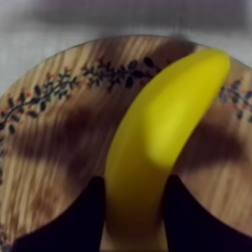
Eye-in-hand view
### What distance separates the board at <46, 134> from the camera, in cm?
18.5 centimeters

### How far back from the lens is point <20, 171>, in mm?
195 millimeters

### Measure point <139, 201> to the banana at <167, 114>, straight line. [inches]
1.5 inches

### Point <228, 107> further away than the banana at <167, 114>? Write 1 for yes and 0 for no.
1

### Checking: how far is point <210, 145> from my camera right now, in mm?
173 millimeters

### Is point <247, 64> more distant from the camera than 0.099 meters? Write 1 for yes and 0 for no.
1

